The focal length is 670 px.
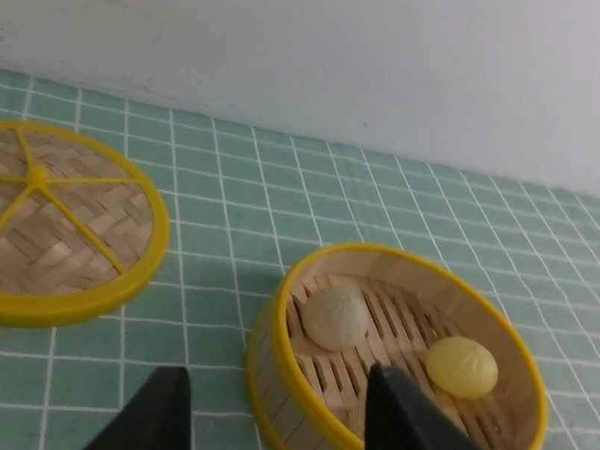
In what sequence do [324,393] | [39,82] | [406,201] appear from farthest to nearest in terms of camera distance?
1. [406,201]
2. [39,82]
3. [324,393]

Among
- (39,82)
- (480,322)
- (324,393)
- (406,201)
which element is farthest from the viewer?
(406,201)

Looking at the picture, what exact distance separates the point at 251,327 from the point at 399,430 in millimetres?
450

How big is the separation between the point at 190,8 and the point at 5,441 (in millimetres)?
461

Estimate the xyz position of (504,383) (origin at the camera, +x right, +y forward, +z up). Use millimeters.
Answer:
(162, 545, -126)

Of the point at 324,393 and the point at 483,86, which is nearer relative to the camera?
the point at 324,393

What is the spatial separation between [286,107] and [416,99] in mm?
157

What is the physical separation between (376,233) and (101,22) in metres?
0.356

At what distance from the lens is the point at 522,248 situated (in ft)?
2.651

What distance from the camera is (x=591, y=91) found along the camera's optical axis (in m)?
0.853

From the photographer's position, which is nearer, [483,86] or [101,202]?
[101,202]

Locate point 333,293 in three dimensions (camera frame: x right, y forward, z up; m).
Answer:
(0.026, 0.515, -0.052)

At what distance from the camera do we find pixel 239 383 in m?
0.491

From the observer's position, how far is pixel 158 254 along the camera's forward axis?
520 millimetres

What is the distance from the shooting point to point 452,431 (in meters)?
0.091

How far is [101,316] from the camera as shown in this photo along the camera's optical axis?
19.07 inches

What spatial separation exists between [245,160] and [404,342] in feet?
0.883

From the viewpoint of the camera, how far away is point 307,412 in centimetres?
41.8

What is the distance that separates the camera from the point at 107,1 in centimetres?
66.4

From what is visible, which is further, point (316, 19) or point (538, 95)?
point (538, 95)

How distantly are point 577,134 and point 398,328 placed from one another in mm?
479

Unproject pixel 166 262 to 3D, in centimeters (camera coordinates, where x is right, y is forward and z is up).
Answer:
(-11.1, 55.3, -3.1)

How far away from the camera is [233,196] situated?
2.160 ft
